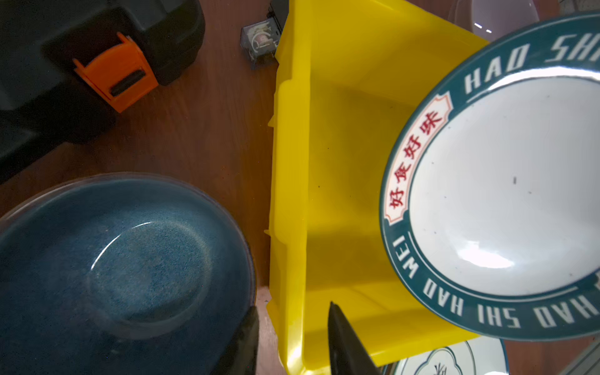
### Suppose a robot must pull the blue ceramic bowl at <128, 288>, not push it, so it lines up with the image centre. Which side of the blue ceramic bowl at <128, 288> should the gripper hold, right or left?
Right.

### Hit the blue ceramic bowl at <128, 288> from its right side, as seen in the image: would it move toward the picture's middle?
No.

